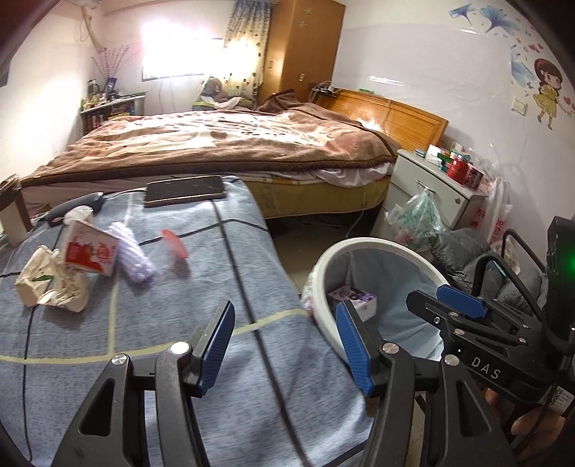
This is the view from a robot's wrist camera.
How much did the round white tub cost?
I can't tell the tub's price from the photo.
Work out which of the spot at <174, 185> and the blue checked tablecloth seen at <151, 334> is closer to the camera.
The closer one is the blue checked tablecloth seen at <151, 334>.
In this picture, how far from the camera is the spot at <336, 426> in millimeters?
Looks like 141mm.
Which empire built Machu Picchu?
The Inca Empire
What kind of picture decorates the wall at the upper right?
A cartoon-like girl
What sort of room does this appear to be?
It looks like a bedroom, with a large bed behind a cloth-covered table.
